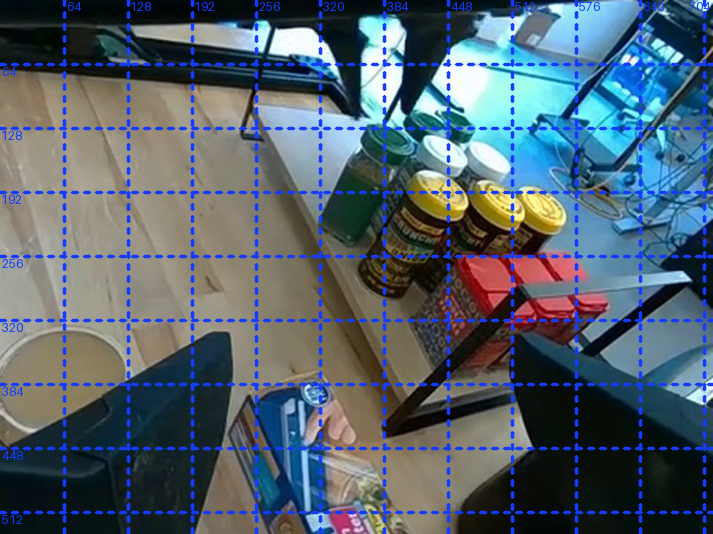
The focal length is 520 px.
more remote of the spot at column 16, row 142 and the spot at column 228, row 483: The spot at column 16, row 142
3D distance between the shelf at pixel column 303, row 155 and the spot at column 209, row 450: 50.6 cm
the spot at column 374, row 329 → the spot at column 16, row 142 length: 37.5 cm
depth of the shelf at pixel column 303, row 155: 57.1 cm
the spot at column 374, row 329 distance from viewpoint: 42.9 cm
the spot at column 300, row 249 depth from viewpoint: 53.0 cm
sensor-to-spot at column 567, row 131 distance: 337.3 cm
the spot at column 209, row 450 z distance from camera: 9.0 cm
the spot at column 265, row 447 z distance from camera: 31.1 cm
